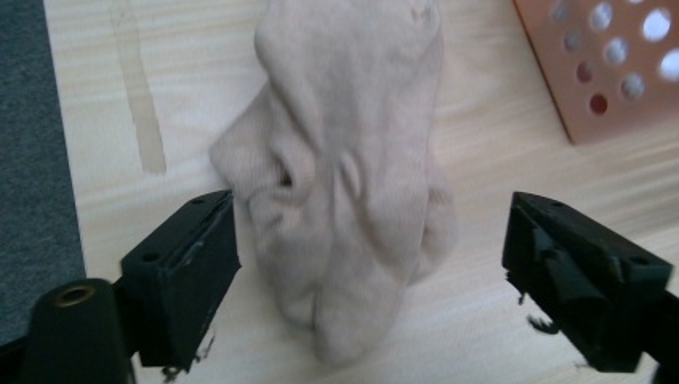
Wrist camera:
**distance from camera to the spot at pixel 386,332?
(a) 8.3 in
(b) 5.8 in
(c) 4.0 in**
(b)

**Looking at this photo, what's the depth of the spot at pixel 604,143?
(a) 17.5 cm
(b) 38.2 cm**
(a)

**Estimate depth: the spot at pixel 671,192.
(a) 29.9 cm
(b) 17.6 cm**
(b)

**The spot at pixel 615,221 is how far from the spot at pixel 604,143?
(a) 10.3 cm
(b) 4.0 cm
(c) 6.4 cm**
(b)

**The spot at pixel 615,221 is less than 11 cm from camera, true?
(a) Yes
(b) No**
(b)

